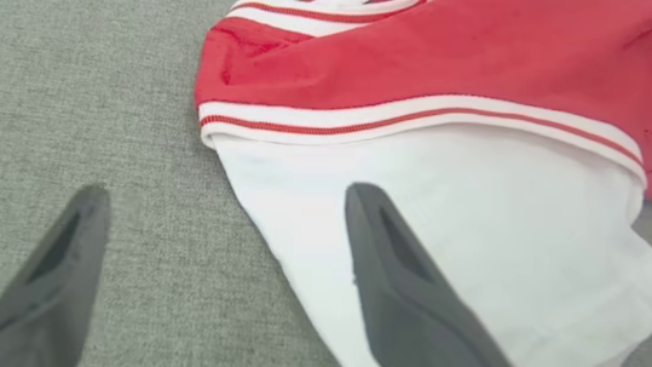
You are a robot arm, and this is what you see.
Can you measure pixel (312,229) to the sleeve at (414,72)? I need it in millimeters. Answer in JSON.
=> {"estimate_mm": 78}
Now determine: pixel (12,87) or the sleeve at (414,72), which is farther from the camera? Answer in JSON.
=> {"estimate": "sleeve at (414,72)"}
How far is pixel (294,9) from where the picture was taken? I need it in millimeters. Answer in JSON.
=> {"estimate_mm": 245}
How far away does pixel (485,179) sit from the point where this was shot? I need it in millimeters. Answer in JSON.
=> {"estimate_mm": 208}
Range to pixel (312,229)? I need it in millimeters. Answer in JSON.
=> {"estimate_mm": 187}
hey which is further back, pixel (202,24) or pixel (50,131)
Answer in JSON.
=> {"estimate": "pixel (202,24)"}
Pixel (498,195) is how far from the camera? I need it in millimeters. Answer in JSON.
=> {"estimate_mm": 206}
